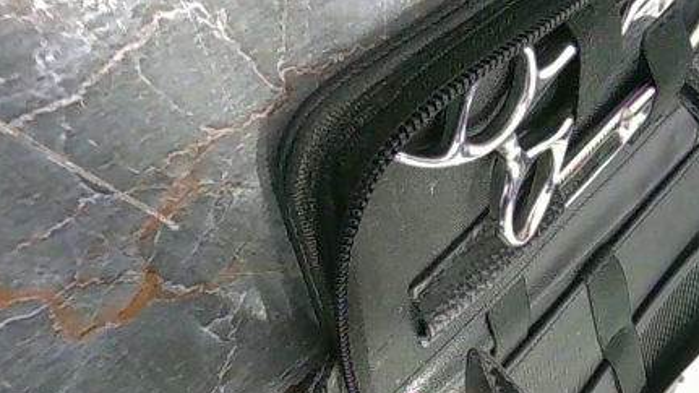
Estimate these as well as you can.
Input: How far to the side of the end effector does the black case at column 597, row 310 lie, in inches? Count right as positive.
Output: 2.8
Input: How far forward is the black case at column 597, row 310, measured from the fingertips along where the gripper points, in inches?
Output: 2.5
